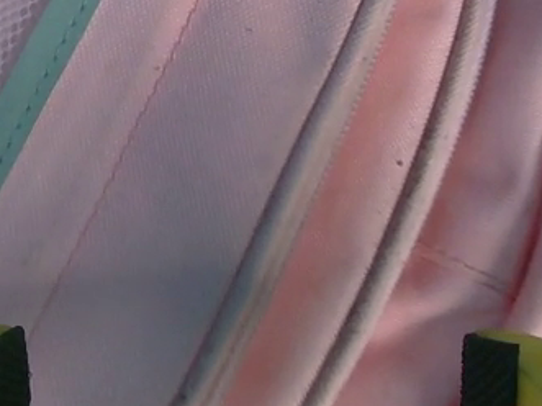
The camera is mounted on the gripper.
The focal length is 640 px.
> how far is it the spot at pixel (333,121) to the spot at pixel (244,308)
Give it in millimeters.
38 millimetres
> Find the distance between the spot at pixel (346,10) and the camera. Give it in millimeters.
118 millimetres
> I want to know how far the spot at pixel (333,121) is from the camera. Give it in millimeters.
119 millimetres
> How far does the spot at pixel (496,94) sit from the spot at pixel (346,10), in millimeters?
38 millimetres
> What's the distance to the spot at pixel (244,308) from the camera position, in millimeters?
119 millimetres
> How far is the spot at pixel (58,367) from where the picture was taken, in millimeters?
114 millimetres
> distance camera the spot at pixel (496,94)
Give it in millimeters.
133 millimetres
